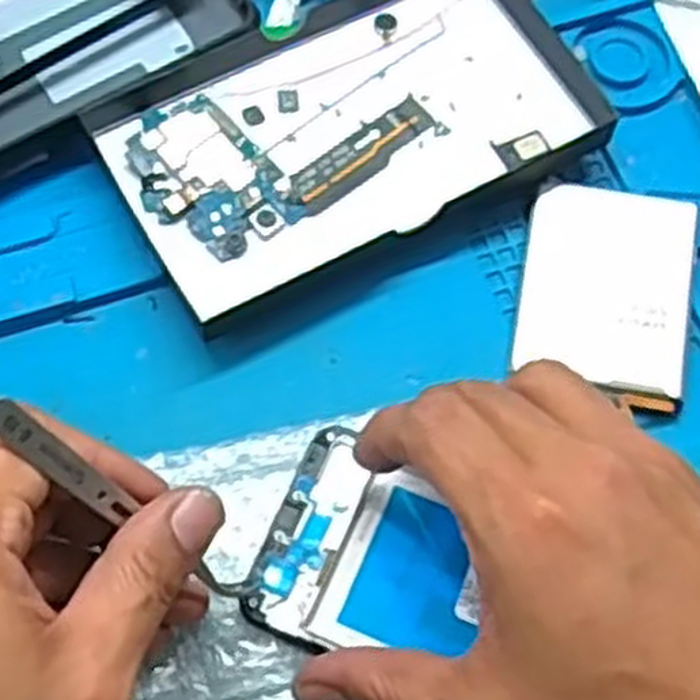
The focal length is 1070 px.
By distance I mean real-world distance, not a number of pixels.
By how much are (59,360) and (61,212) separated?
5.9 cm

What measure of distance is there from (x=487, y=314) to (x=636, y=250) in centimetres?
6.1

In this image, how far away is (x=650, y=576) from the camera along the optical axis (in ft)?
0.870

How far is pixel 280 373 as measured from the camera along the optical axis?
39.1cm

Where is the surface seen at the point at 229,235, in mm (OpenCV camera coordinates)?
(-45, -42, 399)

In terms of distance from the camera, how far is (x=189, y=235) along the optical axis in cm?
39.7

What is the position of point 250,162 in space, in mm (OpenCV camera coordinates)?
(-38, -71, 411)

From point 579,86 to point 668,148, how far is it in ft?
0.149

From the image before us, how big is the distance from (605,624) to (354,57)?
0.263 metres

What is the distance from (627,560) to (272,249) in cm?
18.6

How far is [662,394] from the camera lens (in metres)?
0.384

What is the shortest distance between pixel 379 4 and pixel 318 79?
46 millimetres

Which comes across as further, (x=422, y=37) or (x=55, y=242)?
(x=422, y=37)

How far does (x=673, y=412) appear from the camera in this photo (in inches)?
15.13

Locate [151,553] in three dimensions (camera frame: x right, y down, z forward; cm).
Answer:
(-5.4, 5.6, 28.7)

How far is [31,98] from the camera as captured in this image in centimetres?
41.7

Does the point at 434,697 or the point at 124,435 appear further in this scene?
the point at 124,435

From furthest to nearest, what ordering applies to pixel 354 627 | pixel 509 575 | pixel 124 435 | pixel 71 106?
pixel 71 106 > pixel 124 435 > pixel 354 627 > pixel 509 575

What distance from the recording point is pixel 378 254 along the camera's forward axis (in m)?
0.415

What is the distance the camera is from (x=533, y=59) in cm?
43.9

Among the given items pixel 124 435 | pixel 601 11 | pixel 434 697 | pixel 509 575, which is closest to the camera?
pixel 509 575

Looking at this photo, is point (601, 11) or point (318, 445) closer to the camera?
point (318, 445)

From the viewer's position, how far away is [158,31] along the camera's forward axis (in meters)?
0.432
